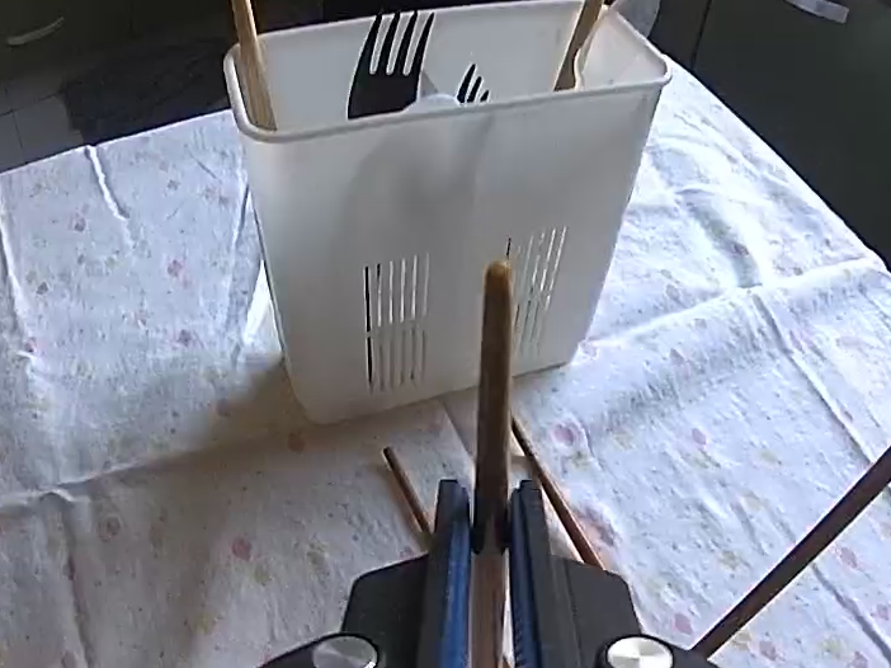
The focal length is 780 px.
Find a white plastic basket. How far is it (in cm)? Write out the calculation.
Pixel: (381, 220)
Endpoints: (262, 234), (642, 153)
Size in pixels = √((642 − 262)² + (234 − 153)²) = 389 px
True size ≈ 13.5 cm
Distance = focal length × true size ÷ size in pixels = 780 × 13.5 ÷ 389 = 27.1 cm
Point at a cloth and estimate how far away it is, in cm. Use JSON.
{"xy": [85, 489], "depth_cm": 29.9}
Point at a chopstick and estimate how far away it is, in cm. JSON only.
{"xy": [248, 59], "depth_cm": 24.7}
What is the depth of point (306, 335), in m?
0.287
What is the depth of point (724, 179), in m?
0.478
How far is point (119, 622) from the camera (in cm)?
26.6
